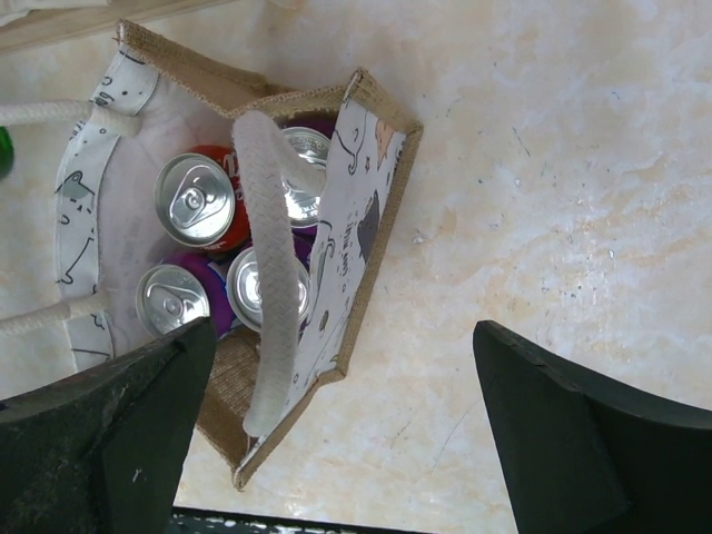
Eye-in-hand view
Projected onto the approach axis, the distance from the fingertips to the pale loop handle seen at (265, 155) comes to 1.9cm.
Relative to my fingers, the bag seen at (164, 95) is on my left.
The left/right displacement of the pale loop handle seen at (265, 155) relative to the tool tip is 2.1cm to the left.
